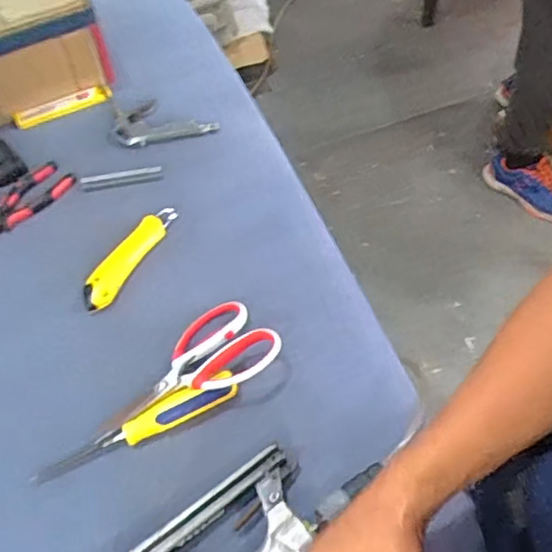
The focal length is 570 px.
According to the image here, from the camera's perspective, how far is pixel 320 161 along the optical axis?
1803mm

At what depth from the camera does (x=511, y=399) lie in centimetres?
35.3

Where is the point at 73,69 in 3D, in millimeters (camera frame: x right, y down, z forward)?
(-295, -299, 825)

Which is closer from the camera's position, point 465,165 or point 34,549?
point 34,549

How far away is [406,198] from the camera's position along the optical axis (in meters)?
1.665

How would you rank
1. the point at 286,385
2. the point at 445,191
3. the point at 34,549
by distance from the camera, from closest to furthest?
the point at 34,549, the point at 286,385, the point at 445,191

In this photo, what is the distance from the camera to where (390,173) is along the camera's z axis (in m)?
1.734

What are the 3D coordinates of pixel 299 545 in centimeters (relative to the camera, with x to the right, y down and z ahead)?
(1.9, 21.9, 46.1)

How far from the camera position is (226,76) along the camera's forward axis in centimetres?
84.3

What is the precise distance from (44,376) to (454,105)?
64.28 inches

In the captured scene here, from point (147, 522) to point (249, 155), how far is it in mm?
472

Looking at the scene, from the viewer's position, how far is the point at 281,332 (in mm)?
602

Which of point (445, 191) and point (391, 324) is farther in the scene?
point (445, 191)

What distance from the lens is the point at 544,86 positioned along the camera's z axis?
1.303 metres

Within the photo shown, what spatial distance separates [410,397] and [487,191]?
1.277 m

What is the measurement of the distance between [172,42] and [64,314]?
1.414 ft

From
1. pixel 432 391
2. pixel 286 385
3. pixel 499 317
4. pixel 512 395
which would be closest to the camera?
pixel 512 395

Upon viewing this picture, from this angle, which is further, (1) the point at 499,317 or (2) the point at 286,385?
(1) the point at 499,317

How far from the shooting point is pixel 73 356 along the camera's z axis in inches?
24.00

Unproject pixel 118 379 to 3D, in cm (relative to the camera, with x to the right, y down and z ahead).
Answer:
(-16.8, 11.1, 60.6)

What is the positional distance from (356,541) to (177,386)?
0.258 metres

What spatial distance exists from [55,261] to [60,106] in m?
0.273

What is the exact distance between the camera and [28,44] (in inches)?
29.27
